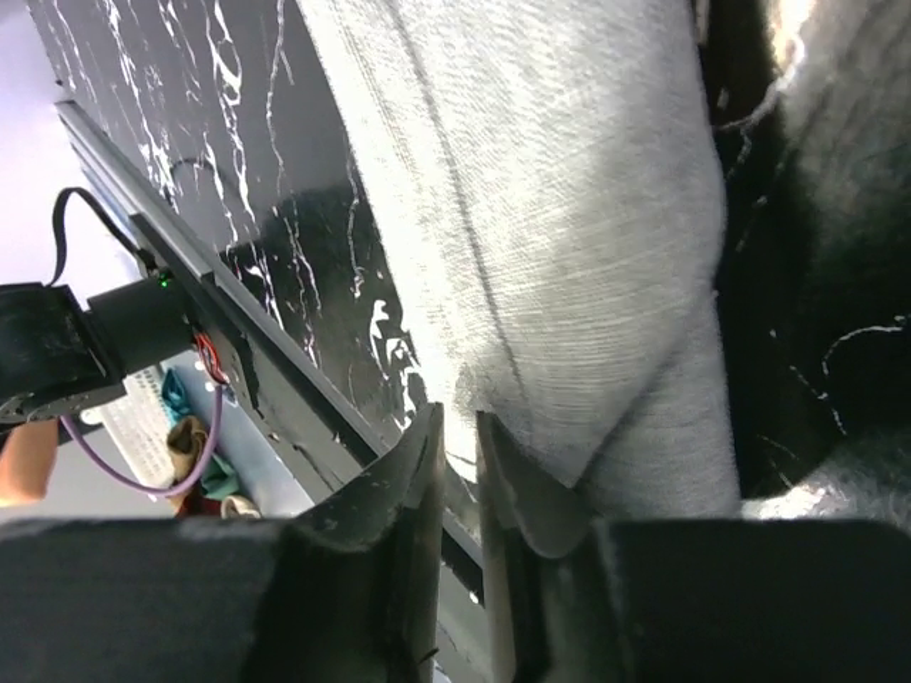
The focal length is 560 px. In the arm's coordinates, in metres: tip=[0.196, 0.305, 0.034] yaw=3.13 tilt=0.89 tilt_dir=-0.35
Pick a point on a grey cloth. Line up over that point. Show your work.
Grey cloth: pixel (530, 134)
Where the gripper would land: (462, 415)
Gap right in the picture ≈ 0.023 m
Gap up in the picture ≈ 0.078 m
Picture right, in the arm's axes = (cos(yaw), sin(yaw)) = (cos(3.13), sin(3.13)) = (-1.000, 0.012)
Picture up, in the arm's axes = (-sin(yaw), cos(yaw)) = (-0.012, -1.000)
Move = gap right × picture right + gap up × picture up = 0.023 × (-1.000, 0.012) + 0.078 × (-0.012, -1.000) = (-0.024, -0.078) m
New position = tip + move = (0.196, 0.305) + (-0.024, -0.078) = (0.172, 0.227) m
Distance to move = √((-0.024)² + (-0.078)²) = 0.082 m
Already lined up (within 0.02 m)? 0.082 ≥ 0.02, so no
